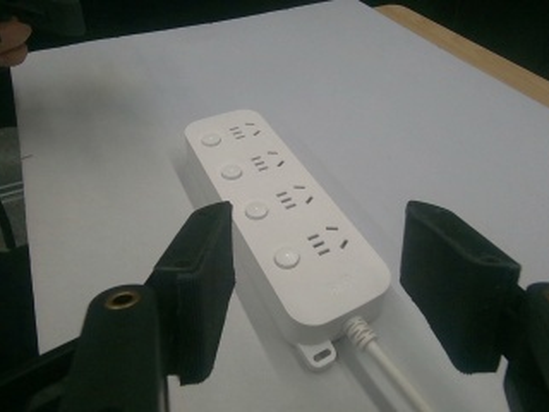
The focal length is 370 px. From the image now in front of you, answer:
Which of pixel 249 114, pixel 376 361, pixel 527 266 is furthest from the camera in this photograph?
pixel 249 114

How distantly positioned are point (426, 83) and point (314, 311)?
0.35 metres

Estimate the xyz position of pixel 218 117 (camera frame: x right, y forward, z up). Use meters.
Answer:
(-0.048, 0.321, 0.076)

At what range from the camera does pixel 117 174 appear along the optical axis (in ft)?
1.03

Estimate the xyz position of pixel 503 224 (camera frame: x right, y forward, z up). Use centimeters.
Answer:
(17.9, 28.8, -1.4)

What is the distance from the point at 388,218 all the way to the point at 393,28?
38.0 centimetres

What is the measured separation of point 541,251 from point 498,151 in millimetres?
117

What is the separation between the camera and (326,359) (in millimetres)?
204

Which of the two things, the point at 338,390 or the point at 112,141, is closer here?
the point at 338,390

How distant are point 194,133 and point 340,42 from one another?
0.986 feet

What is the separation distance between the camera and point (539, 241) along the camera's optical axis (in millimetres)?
278

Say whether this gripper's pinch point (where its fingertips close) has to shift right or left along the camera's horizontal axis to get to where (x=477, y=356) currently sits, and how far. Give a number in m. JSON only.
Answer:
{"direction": "right", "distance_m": 0.031}

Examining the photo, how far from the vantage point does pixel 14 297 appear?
0.33 metres

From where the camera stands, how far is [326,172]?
1.062ft

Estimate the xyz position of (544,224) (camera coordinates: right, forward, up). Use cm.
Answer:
(21.3, 28.9, -1.4)

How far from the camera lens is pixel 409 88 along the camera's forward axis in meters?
0.43

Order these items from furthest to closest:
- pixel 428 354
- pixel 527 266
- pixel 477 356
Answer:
1. pixel 527 266
2. pixel 428 354
3. pixel 477 356

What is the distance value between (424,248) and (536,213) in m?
0.27

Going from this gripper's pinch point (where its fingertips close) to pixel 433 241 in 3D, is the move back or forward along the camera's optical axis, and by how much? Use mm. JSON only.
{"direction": "back", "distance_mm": 29}

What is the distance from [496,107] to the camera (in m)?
0.40

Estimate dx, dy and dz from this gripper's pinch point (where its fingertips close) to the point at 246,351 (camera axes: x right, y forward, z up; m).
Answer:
(-0.027, 0.104, -0.078)

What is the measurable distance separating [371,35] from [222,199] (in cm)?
39.8

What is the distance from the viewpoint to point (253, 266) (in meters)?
0.23

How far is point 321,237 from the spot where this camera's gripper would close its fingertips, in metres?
0.12

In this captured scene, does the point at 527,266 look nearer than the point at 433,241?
No

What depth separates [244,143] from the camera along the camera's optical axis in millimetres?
297

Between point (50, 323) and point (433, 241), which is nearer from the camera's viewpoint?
point (433, 241)
